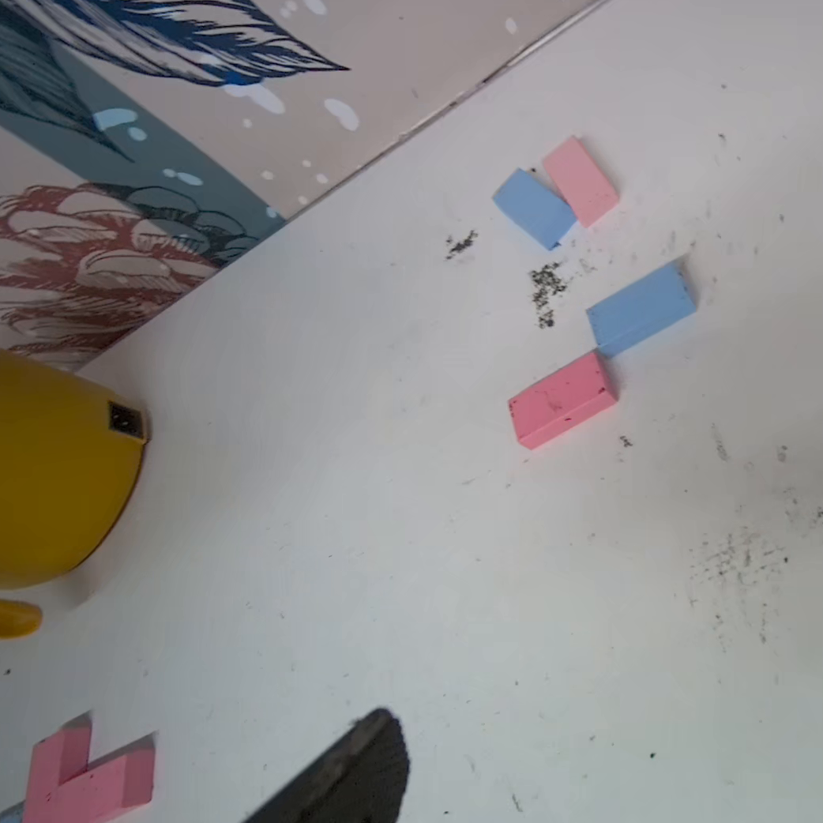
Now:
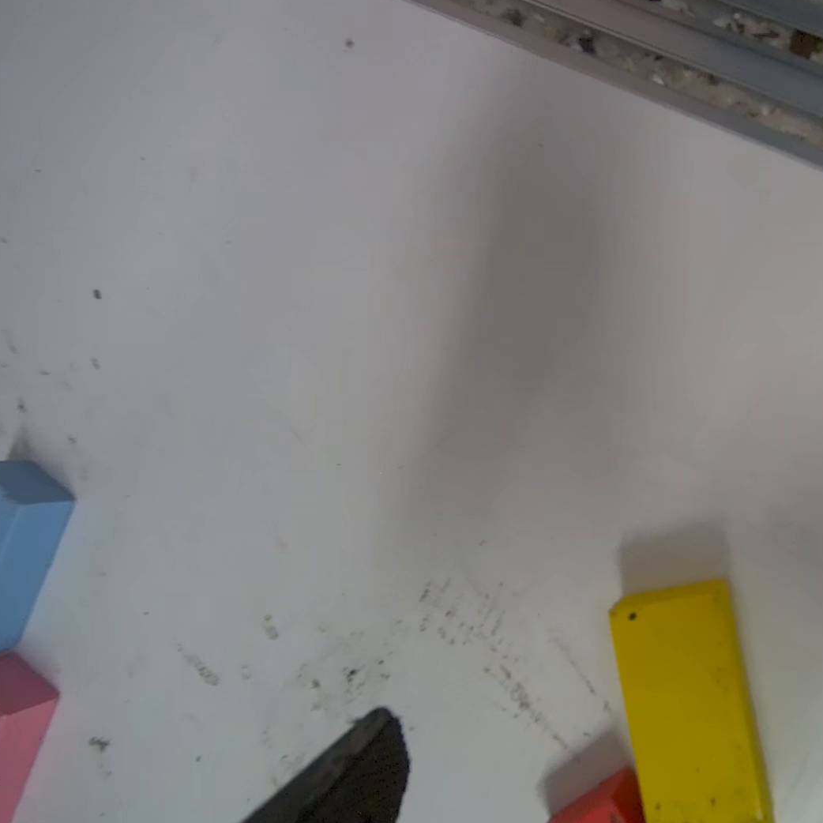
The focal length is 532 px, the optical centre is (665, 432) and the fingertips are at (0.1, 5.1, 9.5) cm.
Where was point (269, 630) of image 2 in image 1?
[780, 454]
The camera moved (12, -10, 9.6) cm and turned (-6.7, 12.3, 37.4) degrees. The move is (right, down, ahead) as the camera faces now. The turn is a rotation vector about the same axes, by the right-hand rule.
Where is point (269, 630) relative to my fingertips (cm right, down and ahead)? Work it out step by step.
In image 1: (780, 454)
Lens distortion: small
With the camera's turn undone = (780, 454) rotated by (6.7, -12.3, -37.4) degrees = (643, 358)
Shift in x = 643 - 269 = 374 px
Pixels from centre = 643 - 665 = -22 px
Depth = (focal length * move right - pixels from centre * move ahead) / shift = (532 * 12 - (-22) * 9.6) / 374 = (6384 - (-211.2)) / 374 = 6595.2 / 374 = 17.6 cm
Right of the camera ≈ -13.1 cm
Down from the camera ≈ 6.1 cm
Offset = (right, down, depth) - fingertips = (-13.1, 6.1, 17.6) - (0.1, 5.1, 9.5) = (-13.2, 1.0, 8.1) cm
Between the fingers? no
